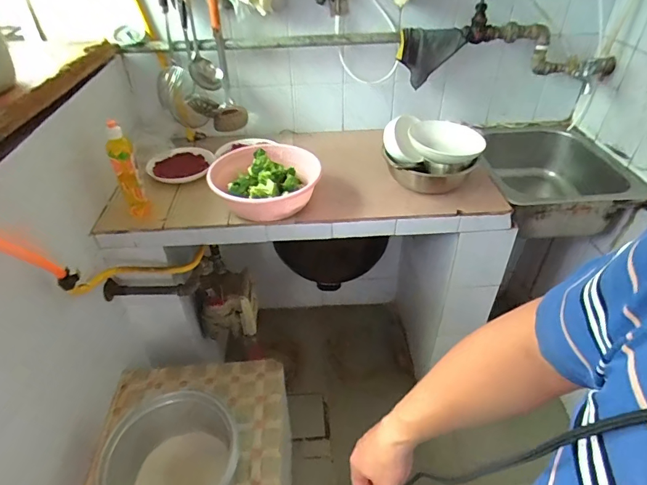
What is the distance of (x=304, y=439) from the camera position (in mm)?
1354

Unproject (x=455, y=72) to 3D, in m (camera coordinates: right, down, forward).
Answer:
(0.339, -0.438, 1.090)

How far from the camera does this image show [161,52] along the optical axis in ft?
3.413

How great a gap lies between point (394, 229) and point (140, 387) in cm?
71.2

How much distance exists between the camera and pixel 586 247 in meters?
1.123

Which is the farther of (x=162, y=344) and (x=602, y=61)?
(x=162, y=344)

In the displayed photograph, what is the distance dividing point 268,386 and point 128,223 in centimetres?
51.6

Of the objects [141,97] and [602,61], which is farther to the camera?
[141,97]

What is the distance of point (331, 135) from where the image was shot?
1193 millimetres

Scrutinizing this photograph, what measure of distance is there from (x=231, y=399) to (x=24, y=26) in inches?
40.50

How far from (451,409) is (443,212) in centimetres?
57.9

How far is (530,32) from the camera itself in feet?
3.289

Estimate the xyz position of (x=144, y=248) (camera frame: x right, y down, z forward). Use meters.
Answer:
(-0.411, 0.013, 0.971)

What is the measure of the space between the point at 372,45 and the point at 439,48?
0.530 feet

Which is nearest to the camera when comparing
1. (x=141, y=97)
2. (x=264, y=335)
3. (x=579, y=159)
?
(x=141, y=97)

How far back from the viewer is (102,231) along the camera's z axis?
0.931 meters

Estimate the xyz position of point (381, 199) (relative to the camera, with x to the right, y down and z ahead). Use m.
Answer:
(0.136, -0.100, 0.988)

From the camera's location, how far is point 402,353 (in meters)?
1.461

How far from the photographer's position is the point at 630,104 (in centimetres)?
100.6

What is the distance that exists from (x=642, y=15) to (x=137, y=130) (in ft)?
4.214

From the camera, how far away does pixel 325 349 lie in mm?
1639

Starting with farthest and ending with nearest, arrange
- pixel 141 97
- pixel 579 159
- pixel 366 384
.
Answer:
pixel 366 384, pixel 579 159, pixel 141 97

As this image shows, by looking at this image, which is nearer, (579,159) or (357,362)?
(579,159)
